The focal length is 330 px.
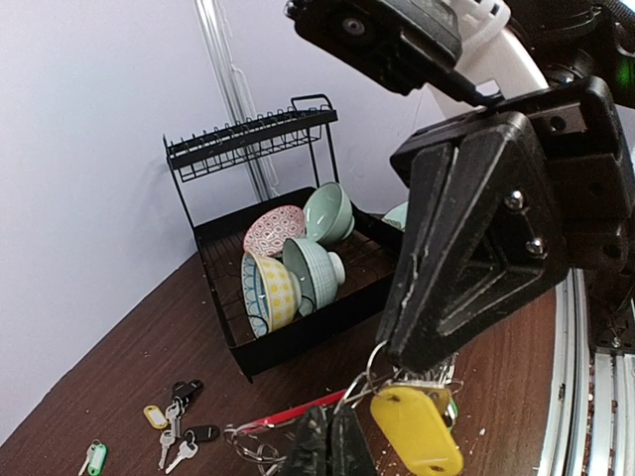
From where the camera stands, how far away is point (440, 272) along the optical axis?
0.302 ft

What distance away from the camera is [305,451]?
6.7 centimetres

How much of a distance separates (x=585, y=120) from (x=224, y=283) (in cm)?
57.8

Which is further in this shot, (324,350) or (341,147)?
(341,147)

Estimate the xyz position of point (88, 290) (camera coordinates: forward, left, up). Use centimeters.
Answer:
(50.9, 44.2, -7.8)

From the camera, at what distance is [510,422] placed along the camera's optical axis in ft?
0.90

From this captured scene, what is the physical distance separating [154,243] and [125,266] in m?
0.08

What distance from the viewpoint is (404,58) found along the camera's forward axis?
89 mm

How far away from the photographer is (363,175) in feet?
2.34

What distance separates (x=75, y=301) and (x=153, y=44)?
53.7 cm

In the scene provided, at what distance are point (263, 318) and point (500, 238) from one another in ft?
1.25

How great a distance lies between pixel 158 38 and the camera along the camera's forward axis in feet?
1.80

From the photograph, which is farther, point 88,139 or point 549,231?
point 88,139

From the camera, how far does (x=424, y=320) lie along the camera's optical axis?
0.302 ft

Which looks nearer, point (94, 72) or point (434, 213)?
point (434, 213)

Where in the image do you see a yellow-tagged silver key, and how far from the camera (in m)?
(417, 431), 0.091 m

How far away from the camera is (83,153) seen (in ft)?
1.56

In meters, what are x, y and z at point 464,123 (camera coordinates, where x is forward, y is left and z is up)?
(0.116, -0.053, 0.048)
